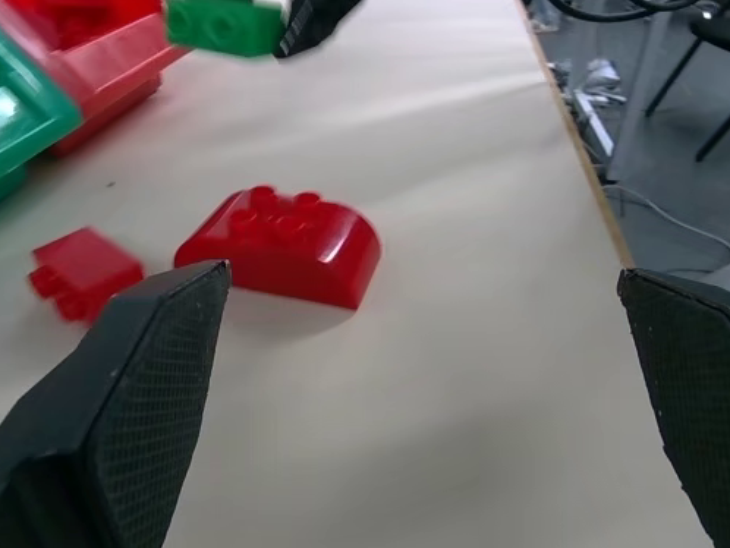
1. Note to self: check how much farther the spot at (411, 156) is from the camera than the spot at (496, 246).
approximately 0.062 meters
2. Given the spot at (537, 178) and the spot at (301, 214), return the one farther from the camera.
the spot at (537, 178)
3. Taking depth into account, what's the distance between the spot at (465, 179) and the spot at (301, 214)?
approximately 0.089 meters
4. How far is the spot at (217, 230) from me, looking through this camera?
approximately 0.187 meters
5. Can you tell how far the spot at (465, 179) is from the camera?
approximately 0.247 meters
